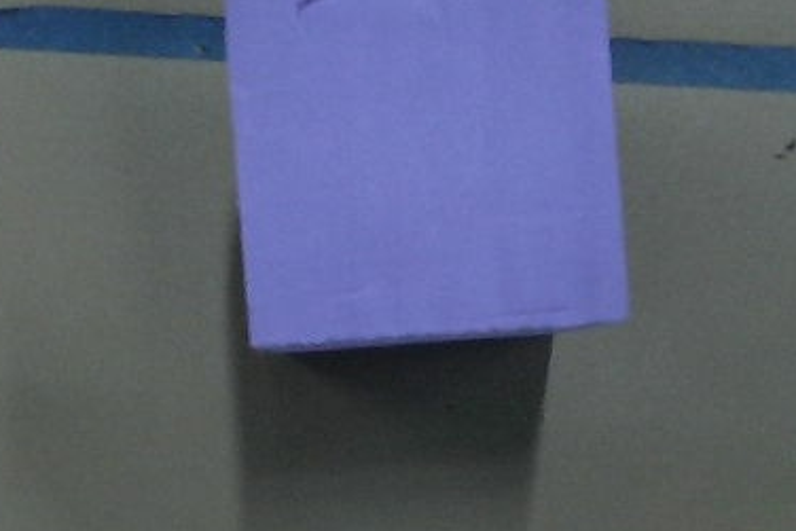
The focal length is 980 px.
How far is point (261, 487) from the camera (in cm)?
21.4
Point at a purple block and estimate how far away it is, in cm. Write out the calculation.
Location: (422, 102)
Edges: (238, 164), (614, 136)
Size in the image = √((614 − 238)² + (164 − 136)²) = 377 px
True size ≈ 5.9 cm
Depth = focal length × true size / size in the image = 980 × 5.9 / 377 = 15.3 cm
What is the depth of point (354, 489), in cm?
21.4
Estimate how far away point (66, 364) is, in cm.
21.5
